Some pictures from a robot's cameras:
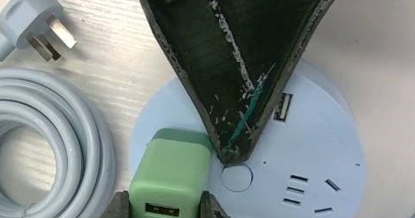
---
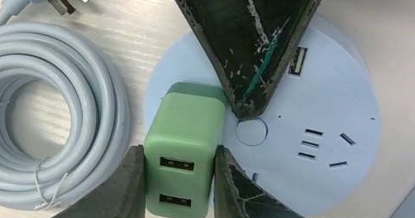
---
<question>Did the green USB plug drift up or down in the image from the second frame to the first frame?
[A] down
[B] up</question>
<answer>[A]</answer>
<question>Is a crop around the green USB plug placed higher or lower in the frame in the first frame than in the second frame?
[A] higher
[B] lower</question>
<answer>[B]</answer>
